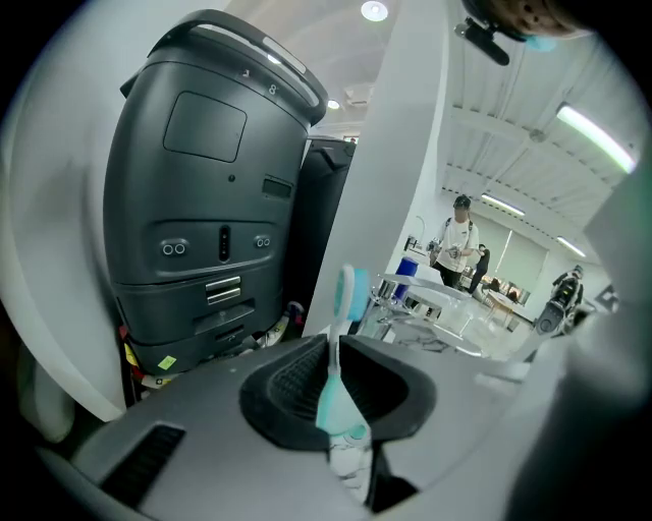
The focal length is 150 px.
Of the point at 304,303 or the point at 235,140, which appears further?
the point at 304,303

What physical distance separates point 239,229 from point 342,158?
22.00 inches

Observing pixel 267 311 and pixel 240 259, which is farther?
pixel 267 311

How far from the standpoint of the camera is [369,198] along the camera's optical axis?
0.473 metres

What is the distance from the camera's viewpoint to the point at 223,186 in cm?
28.4

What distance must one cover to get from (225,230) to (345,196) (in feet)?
1.304

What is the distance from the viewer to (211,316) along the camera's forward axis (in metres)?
0.370

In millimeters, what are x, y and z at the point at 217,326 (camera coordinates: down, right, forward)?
(206, -341, 390)

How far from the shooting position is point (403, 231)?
1.459ft

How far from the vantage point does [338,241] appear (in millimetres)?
561

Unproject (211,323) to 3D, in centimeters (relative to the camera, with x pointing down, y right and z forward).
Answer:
(18.9, -34.7, 37.1)

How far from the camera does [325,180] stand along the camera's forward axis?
685mm

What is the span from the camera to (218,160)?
25.0cm

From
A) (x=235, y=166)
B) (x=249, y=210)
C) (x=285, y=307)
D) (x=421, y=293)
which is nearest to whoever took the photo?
(x=235, y=166)

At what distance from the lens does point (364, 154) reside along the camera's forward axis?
0.461m

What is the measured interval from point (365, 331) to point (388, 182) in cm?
44.0

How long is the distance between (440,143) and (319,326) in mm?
3233

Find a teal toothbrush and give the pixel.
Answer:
(335, 393)
